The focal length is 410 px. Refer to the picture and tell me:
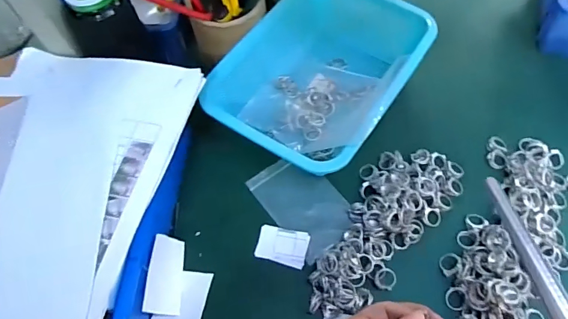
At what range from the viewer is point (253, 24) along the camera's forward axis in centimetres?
52.1

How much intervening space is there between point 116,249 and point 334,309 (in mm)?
213

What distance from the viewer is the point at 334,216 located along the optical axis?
46.3 cm

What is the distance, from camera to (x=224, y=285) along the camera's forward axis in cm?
44.2

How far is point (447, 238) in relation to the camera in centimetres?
44.0

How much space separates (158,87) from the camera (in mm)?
425

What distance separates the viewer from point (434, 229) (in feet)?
1.463

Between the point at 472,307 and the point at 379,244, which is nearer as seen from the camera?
the point at 472,307

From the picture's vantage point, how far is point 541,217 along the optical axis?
16.44 inches

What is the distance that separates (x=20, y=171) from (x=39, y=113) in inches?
2.55

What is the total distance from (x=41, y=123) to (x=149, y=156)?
0.135m

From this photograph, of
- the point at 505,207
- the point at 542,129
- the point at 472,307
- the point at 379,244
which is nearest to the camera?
the point at 505,207

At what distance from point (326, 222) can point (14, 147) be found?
0.327 meters

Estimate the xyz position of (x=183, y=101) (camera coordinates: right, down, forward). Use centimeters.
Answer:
(-9.9, -5.8, 41.2)

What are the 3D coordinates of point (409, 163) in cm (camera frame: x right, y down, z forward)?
(14.9, 0.5, 48.2)

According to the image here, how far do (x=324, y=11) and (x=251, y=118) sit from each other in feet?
0.598

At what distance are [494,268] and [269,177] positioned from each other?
259mm

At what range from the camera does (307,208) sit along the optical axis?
1.549ft

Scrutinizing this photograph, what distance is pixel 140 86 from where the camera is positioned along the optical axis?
430 millimetres

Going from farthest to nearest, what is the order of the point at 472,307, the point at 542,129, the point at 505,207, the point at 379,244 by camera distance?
the point at 542,129 → the point at 379,244 → the point at 472,307 → the point at 505,207

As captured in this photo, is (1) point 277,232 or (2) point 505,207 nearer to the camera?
(2) point 505,207

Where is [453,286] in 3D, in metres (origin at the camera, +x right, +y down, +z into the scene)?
(0.173, 0.130, 0.413)

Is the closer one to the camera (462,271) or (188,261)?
(462,271)
